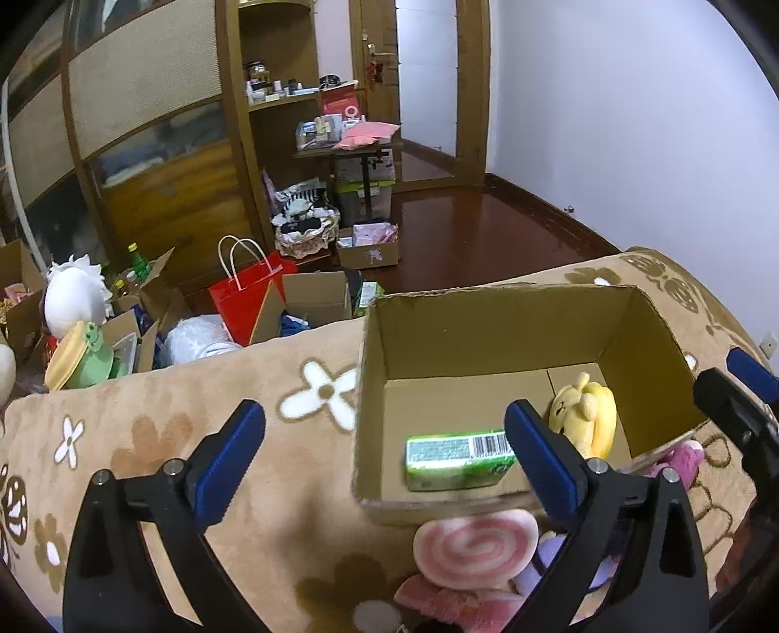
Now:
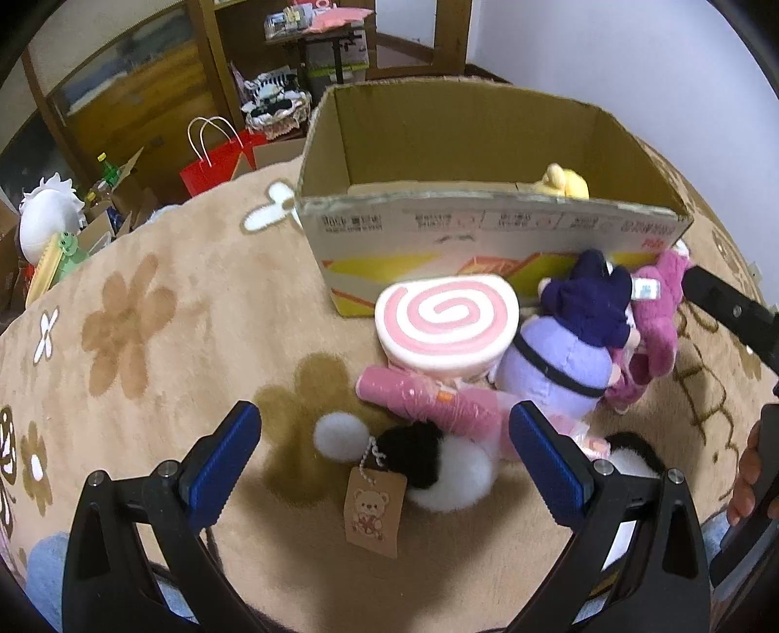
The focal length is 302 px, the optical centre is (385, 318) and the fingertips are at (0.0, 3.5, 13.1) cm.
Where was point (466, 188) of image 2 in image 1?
[498, 388]
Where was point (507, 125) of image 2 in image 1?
[544, 324]
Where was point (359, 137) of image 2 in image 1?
[399, 345]
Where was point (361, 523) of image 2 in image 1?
out of view
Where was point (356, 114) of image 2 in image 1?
[397, 323]
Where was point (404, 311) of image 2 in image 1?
[438, 546]
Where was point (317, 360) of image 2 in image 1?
[354, 559]
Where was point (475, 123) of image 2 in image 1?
[513, 328]
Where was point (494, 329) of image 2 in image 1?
[515, 558]
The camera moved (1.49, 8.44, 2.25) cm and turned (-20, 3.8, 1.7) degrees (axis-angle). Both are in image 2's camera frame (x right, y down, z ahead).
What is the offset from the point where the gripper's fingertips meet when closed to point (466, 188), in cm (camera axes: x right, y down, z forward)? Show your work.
Same point in image 1: (498, 388)
Lens distortion: too large to triangulate
Estimated depth: about 26.2 cm
Right of the camera: about 7.7 cm
Down from the camera: about -12.4 cm
From the fingertips = (right, down, depth) - fingertips = (7.7, -12.4, 26.2) - (0.0, 3.5, 13.1) = (7.7, -15.9, 13.1) cm
If I closed now, would that point be between the fingertips? no
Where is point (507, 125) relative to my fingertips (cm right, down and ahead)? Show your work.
Same point in image 1: (544, 324)
Lens distortion: too large to triangulate
Estimated depth: about 20.3 cm
Right of the camera: about 10.4 cm
Down from the camera: about -16.5 cm
From the fingertips = (right, down, depth) - fingertips = (10.4, -16.5, 20.3) - (0.0, 3.5, 13.1) = (10.4, -20.0, 7.2) cm
If I closed now, would that point be between the fingertips? no
